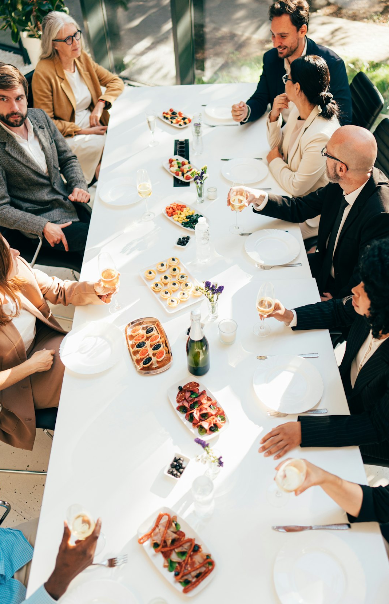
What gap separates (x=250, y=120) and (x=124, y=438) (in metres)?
2.49

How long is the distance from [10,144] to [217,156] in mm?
1248

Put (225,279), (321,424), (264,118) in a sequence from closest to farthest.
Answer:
1. (321,424)
2. (225,279)
3. (264,118)

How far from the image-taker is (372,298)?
1.72 meters

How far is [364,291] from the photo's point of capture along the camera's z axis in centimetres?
179

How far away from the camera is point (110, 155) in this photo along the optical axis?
3217mm

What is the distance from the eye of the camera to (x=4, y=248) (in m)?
2.05

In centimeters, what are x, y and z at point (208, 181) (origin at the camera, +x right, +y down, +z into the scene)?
(9, -72, 294)

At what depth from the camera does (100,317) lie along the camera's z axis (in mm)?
2220

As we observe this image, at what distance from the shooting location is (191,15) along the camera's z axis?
4973 mm

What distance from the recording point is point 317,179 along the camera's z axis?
112 inches

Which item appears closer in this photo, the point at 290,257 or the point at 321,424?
the point at 321,424

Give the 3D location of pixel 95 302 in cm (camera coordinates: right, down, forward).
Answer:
(-45, 0, 225)

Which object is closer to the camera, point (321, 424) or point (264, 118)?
point (321, 424)

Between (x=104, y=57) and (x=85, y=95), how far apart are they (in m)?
2.08

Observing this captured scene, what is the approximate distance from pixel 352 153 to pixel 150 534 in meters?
1.84

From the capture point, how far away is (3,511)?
8.38 ft

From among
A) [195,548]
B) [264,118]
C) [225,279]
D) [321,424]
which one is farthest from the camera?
[264,118]

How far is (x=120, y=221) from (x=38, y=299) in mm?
646

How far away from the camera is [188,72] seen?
532 cm

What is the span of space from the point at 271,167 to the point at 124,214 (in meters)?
0.94

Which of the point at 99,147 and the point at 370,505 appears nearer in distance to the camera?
the point at 370,505

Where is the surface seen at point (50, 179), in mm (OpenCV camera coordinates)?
(-925, -782, 3182)
